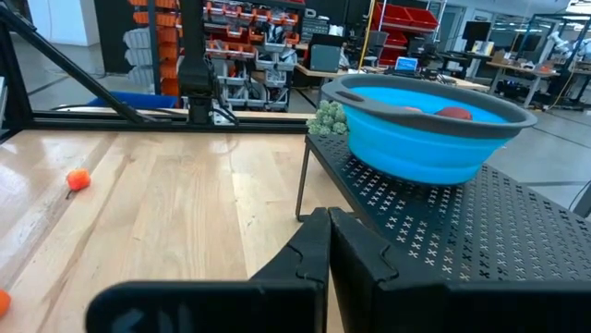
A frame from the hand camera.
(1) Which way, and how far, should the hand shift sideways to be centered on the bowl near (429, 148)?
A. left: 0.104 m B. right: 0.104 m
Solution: B
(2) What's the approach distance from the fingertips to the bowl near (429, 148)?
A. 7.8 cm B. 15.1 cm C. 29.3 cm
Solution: B
